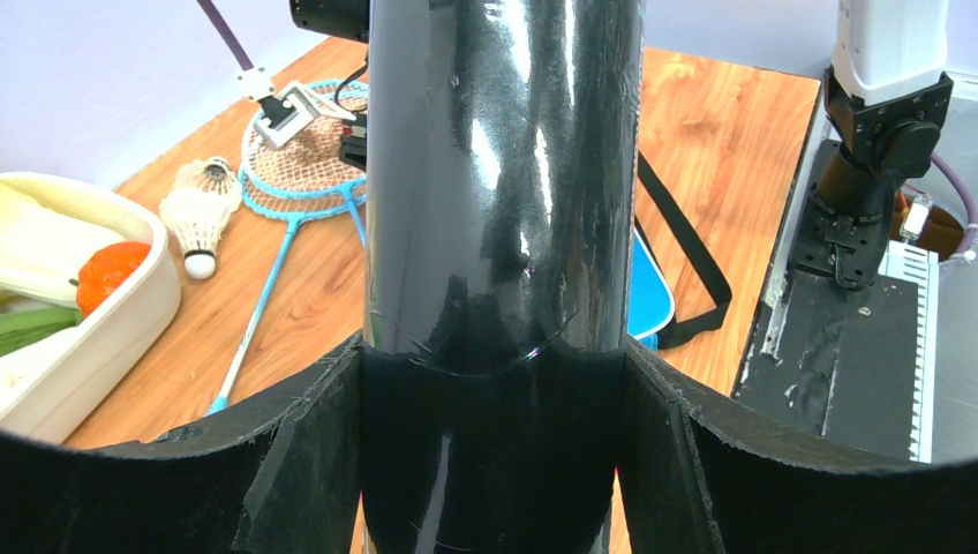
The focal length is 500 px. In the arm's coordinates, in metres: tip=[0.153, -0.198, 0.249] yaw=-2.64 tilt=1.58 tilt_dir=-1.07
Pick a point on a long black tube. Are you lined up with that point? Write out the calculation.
Long black tube: pixel (508, 77)
Spot straight below the gripper: (493, 340)
Error right in the image ≈ 0.011 m
Error up in the image ≈ 0.007 m
Image right, in the arm's axes = (cos(yaw), sin(yaw)) = (cos(-2.64), sin(-2.64)) = (-0.877, -0.481)
Image up, in the arm's axes = (-sin(yaw), cos(yaw)) = (0.481, -0.877)
Move = error right × image right + error up × image up = 0.011 × (-0.877, -0.481) + 0.007 × (0.481, -0.877) = (-0.006, -0.011) m
New position = tip + move = (0.153, -0.198) + (-0.006, -0.011) = (0.147, -0.209) m
Distance to move = √((-0.006)² + (-0.011)²) = 0.013 m
Lined up (within 0.02 m)? 0.013 < 0.02, so yes
